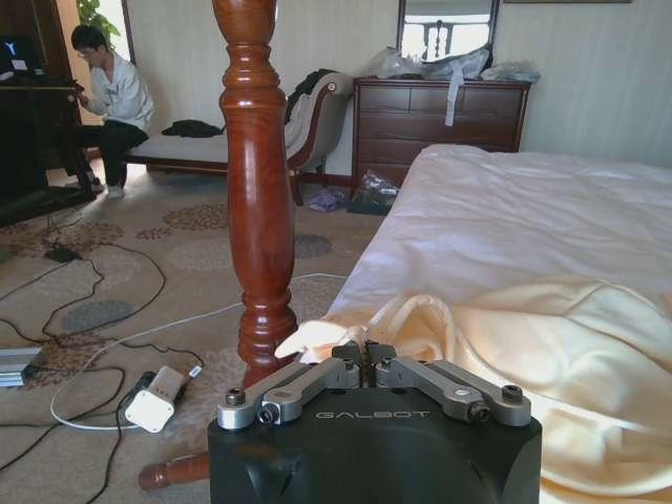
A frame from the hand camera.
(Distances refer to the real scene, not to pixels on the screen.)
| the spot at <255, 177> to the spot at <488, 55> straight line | 276 cm |
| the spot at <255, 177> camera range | 57 cm |
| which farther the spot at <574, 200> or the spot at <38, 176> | the spot at <38, 176> |
